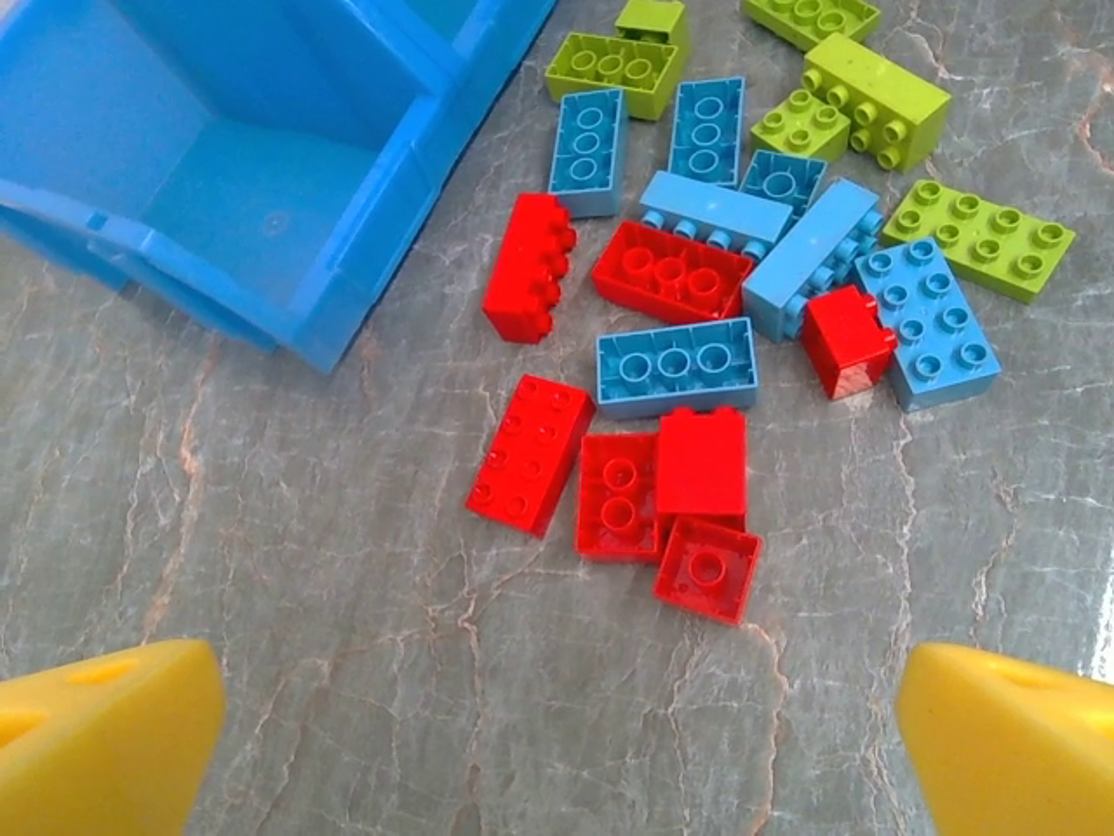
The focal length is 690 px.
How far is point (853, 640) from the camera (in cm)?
24.5
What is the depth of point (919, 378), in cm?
25.4
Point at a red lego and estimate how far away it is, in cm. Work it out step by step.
Pixel: (528, 465)
Opposite edges: (503, 522), (562, 384)
Size in pixels = sqrt((562 - 503)^2 + (522 - 384)^2) = 150 px
Real size ≈ 6.3 cm
Distance = focal length * real size / size in pixels = 690 * 6.3 / 150 = 29.0 cm
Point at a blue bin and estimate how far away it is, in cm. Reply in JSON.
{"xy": [246, 157], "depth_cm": 43.8}
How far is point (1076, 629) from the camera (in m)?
0.23
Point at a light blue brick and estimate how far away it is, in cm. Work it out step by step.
Pixel: (946, 361)
Opposite edges: (900, 245), (955, 402)
Size in pixels = sqrt((955 - 900)^2 + (402 - 245)^2) = 166 px
Real size ≈ 6.6 cm
Distance = focal length * real size / size in pixels = 690 * 6.6 / 166 = 27.4 cm
